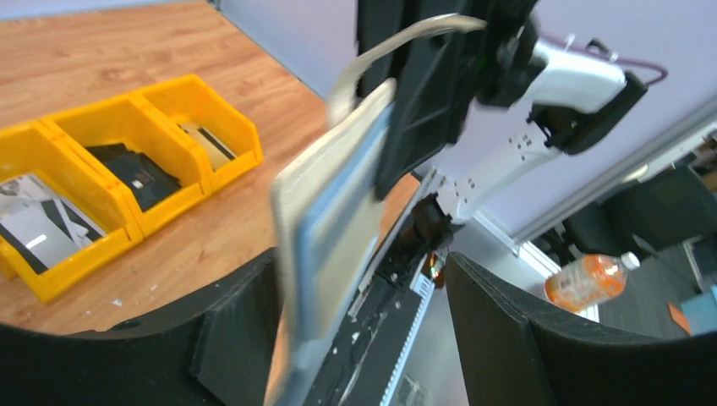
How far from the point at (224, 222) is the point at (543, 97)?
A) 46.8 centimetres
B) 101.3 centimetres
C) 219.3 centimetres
A
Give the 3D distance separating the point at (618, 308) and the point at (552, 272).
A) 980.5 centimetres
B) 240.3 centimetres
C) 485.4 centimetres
B
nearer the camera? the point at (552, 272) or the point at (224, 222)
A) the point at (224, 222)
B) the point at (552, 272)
A
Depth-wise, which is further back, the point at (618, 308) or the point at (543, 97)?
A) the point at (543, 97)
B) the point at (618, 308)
B
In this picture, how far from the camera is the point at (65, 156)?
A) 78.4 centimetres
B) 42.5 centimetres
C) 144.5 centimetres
B
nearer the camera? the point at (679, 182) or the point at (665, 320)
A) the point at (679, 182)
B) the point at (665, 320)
A
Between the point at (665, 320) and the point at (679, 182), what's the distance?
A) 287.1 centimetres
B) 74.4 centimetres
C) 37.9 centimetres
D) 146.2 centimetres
D
